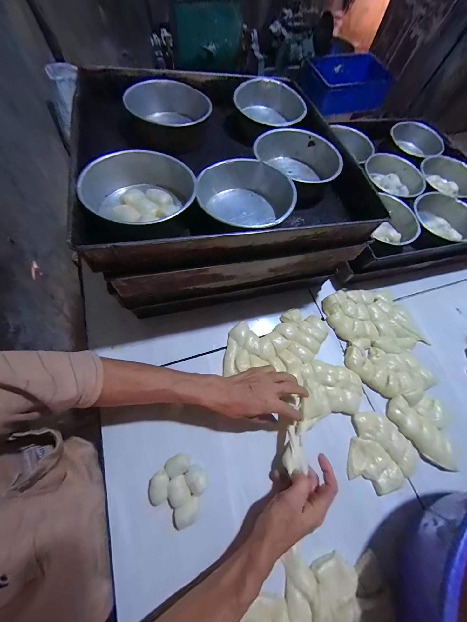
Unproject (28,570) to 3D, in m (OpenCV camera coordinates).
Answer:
(-0.202, 0.256, 0.221)

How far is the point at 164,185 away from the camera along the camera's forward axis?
0.40 meters

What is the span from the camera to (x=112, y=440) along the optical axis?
390 mm

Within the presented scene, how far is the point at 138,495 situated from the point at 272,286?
0.44 m

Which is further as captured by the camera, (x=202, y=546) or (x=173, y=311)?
(x=173, y=311)

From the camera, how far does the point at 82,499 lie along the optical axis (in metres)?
0.32

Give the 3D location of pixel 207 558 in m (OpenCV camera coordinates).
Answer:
(-0.039, 0.366, 0.332)

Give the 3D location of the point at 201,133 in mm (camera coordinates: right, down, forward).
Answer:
(-70, -387, 489)

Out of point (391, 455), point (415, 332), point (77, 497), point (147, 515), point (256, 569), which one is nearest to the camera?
point (256, 569)

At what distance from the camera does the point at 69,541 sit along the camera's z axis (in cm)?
27.3

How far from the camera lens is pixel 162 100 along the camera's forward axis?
0.47 m

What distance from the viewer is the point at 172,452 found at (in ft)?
1.30

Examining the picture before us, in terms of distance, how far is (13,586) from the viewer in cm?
20.3

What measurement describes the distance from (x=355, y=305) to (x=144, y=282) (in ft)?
1.50

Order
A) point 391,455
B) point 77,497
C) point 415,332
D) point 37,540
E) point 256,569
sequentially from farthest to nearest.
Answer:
point 415,332 > point 391,455 > point 77,497 > point 256,569 > point 37,540

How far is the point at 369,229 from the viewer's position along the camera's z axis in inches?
14.37

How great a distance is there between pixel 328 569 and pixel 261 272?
0.47 metres

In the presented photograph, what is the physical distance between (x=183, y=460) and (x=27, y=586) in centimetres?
19.4

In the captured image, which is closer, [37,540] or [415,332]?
[37,540]

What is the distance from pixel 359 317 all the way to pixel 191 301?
0.38 meters

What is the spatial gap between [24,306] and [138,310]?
26.98 inches

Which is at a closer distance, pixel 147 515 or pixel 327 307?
pixel 147 515

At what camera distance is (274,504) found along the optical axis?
0.31 meters
